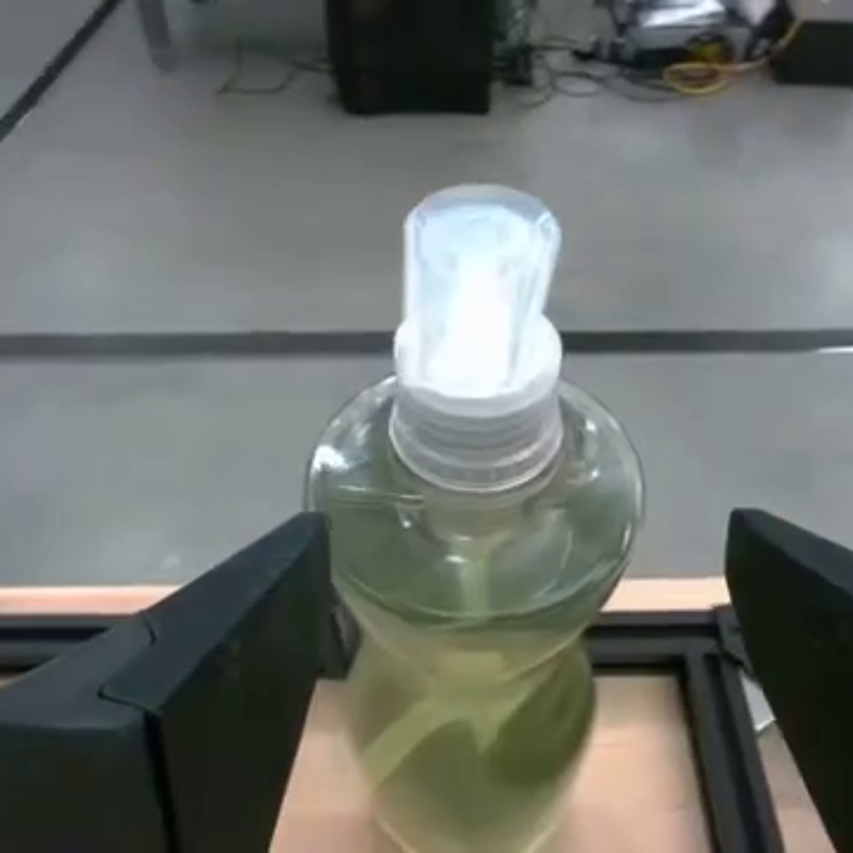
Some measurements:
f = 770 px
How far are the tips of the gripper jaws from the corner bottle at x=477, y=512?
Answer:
0.019 m
